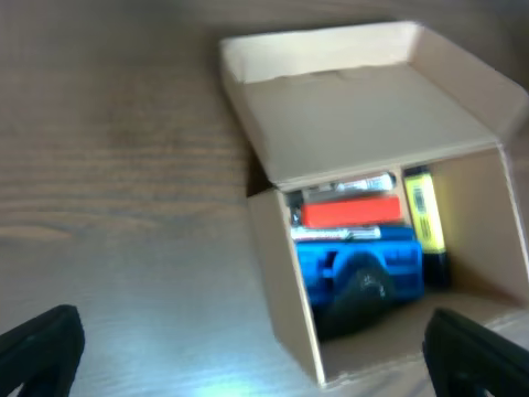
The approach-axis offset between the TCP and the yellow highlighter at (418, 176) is 10.3 inches.
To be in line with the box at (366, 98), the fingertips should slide 4.1 inches right.
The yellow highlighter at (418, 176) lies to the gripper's right.
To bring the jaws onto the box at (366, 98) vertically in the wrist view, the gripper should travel 0.5 inches up.
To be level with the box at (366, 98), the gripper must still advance 10.1 inches.
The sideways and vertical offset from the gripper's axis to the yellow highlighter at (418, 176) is 6.6 inches right and 2.6 inches down.
